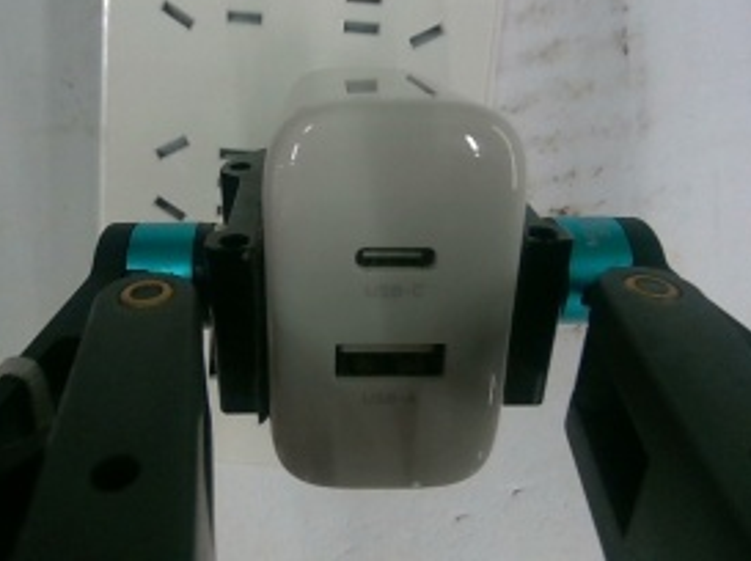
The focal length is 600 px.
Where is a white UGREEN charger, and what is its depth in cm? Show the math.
Pixel: (394, 199)
Endpoints: (268, 277), (515, 277)
Apparent size = 515 - 268 = 247 px
Physical size ≈ 3.0 cm
Depth = focal length · physical size / apparent size = 600 · 3.0 / 247 = 7.3 cm
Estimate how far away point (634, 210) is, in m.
0.167
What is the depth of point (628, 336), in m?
0.062
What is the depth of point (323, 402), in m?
0.078
